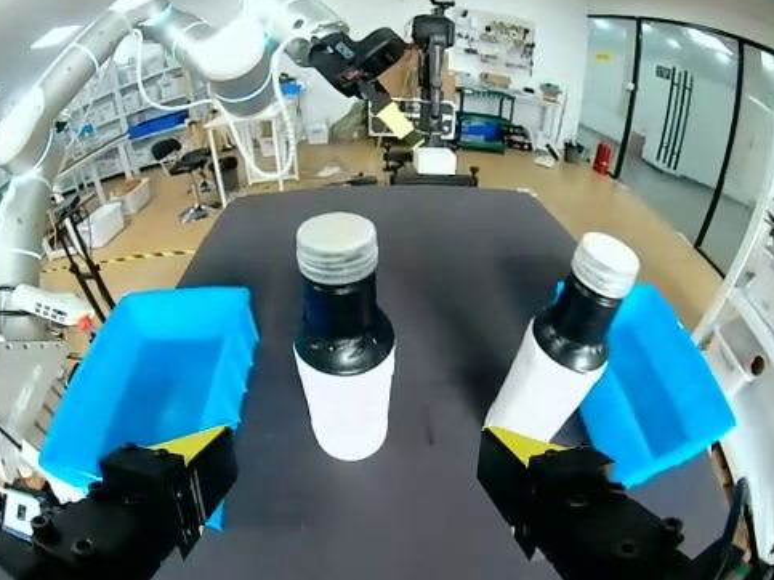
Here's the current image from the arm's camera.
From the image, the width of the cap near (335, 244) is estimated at 4 centimetres.
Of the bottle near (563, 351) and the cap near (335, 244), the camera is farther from the bottle.
